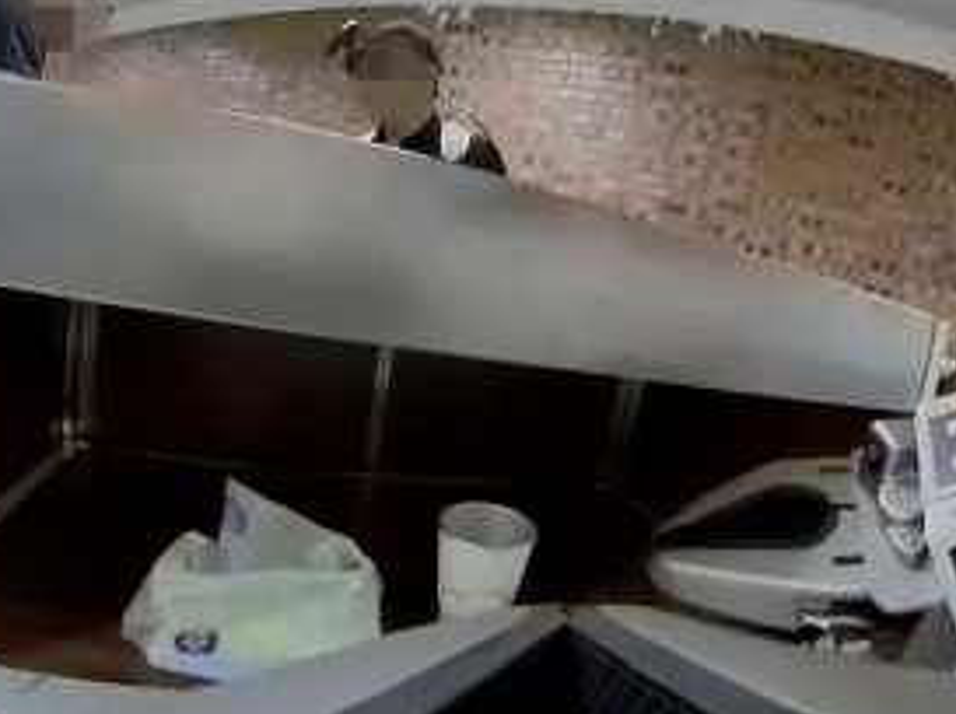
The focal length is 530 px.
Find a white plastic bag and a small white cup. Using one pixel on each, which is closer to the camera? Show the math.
White plastic bag: at (246, 596), depth ≈ 28.8 cm
Small white cup: at (485, 558), depth ≈ 34.7 cm
Depths: 28.8 < 34.7
Closer to the camera: white plastic bag
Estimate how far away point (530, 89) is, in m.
2.340
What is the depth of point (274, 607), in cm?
29.4
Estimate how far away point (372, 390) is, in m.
0.615
